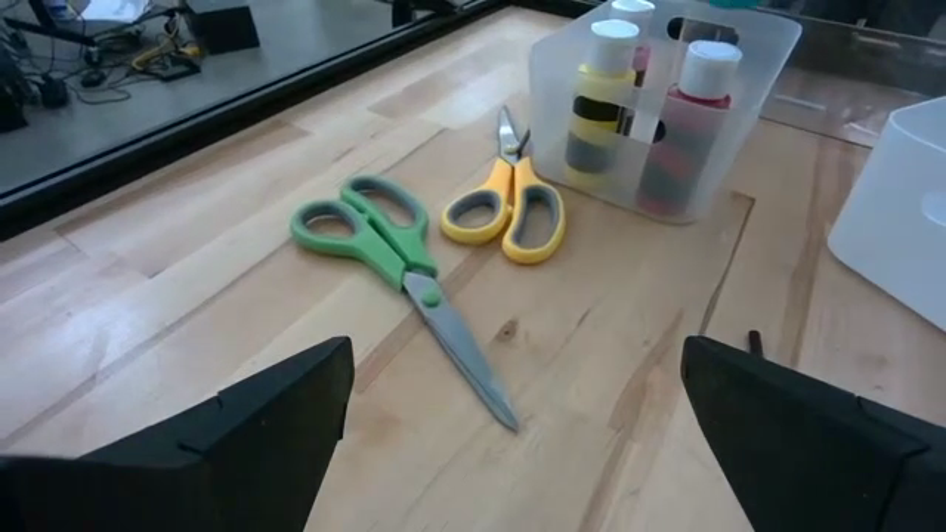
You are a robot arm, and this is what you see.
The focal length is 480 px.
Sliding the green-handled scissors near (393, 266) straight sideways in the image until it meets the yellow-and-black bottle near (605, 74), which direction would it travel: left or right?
right
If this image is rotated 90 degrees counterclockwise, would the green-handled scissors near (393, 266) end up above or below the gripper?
below
